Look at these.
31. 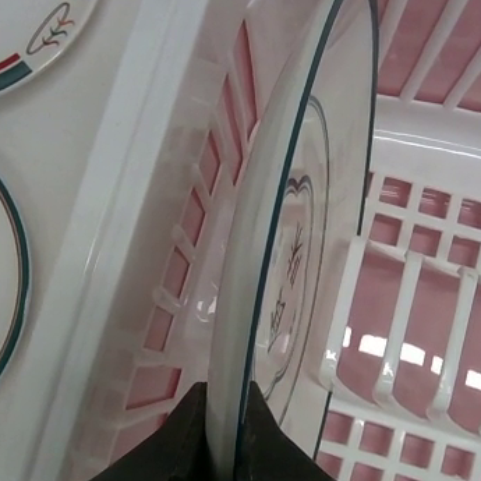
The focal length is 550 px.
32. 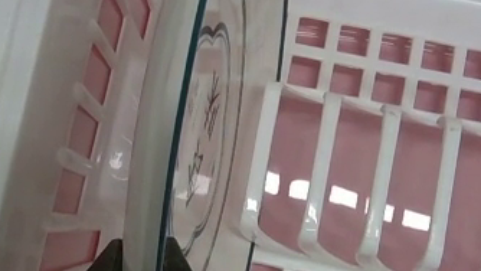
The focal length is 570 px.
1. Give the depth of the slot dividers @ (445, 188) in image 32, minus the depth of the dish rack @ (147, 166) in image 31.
0.123 metres
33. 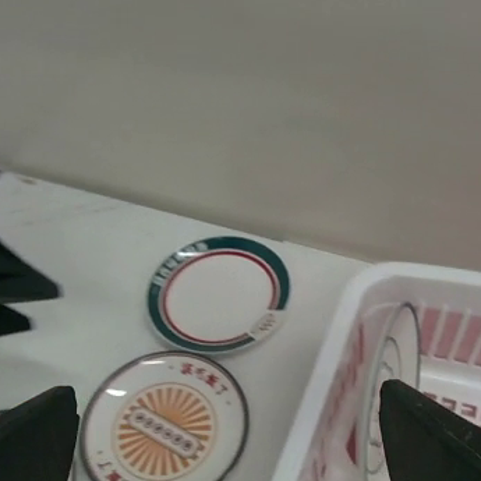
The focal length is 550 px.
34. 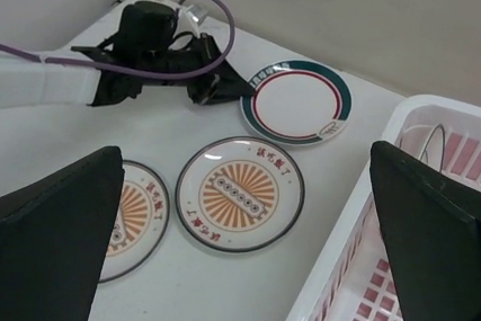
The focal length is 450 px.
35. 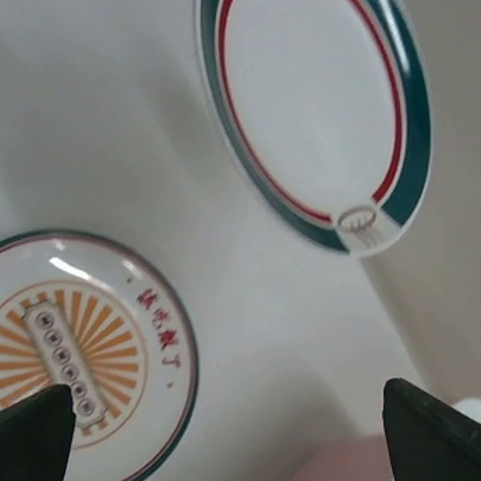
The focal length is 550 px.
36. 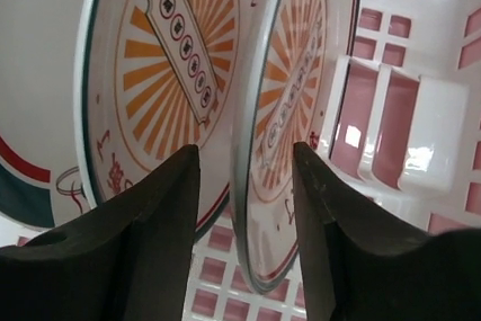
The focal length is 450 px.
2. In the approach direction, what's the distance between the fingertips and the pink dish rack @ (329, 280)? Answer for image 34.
0.051 metres
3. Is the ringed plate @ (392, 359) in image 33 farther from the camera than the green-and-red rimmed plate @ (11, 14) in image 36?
Yes
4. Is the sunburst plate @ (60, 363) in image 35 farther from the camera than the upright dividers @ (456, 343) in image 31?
Yes
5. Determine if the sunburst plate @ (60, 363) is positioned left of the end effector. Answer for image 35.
Yes
